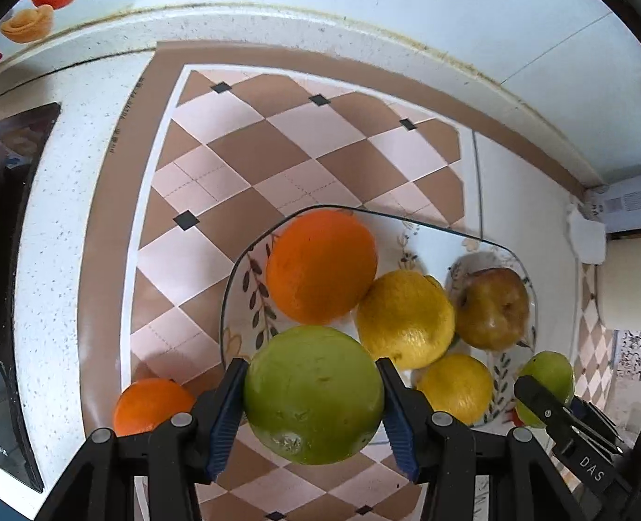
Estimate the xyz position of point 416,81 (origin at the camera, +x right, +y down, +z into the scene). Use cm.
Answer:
(9.9, -18.6, 24.2)

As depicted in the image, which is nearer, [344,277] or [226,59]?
[344,277]

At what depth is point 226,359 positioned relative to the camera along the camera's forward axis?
0.153m

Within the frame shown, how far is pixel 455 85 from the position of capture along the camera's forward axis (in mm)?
233

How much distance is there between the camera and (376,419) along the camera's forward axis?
8.3 centimetres

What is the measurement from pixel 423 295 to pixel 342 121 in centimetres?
15.7

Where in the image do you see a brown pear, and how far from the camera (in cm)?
(492, 308), 16.3 cm

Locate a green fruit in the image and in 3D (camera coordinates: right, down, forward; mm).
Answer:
(313,394), at (-2, 39, 77)

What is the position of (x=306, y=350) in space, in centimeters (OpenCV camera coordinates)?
(-0.4, 2.8, 8.7)

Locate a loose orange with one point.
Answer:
(151, 404)

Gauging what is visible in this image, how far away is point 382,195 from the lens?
219mm

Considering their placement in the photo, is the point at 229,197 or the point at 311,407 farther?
the point at 229,197

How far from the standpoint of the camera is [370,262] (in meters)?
0.147

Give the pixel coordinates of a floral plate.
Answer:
[242,299]

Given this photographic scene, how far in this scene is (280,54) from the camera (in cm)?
21.3

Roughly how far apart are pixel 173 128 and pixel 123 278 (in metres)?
0.121

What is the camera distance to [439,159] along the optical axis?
0.239 meters

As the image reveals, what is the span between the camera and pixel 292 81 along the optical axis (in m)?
0.213

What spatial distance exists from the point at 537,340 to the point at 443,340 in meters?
0.217

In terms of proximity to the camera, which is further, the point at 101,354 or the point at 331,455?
the point at 101,354

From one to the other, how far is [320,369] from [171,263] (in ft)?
0.471
